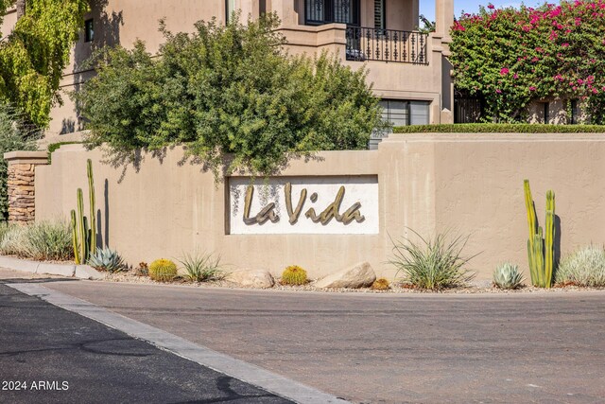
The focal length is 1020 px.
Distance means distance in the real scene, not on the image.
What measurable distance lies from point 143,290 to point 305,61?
310 inches

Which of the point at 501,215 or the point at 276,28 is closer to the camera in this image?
the point at 501,215

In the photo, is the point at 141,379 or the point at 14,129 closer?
the point at 141,379

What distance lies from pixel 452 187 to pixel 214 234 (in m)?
4.81

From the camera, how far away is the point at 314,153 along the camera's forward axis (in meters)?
19.9

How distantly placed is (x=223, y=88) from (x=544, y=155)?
6.40m

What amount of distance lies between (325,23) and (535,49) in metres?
5.94

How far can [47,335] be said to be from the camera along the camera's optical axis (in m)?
12.8

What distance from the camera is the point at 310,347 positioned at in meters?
12.6

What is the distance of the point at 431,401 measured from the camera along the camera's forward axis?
981 centimetres

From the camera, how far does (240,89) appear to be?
1978 centimetres

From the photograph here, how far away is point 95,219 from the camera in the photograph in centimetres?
2339

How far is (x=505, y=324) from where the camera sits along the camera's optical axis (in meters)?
14.5

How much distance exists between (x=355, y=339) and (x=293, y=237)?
6.98 m

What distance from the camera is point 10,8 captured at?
35.6m

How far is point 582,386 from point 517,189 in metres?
9.37

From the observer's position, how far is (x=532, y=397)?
9977mm

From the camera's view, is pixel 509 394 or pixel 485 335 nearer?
pixel 509 394

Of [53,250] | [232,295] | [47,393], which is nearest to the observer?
[47,393]

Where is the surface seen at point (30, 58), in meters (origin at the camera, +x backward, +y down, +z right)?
(-31.11, -4.39, -8.31)

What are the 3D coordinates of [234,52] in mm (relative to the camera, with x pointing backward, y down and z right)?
(-20781, -3051, -1381)

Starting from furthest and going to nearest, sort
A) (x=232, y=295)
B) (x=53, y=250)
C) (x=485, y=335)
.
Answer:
(x=53, y=250) → (x=232, y=295) → (x=485, y=335)

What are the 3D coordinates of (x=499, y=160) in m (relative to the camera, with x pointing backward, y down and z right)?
(-19.47, -0.80, 3.77)
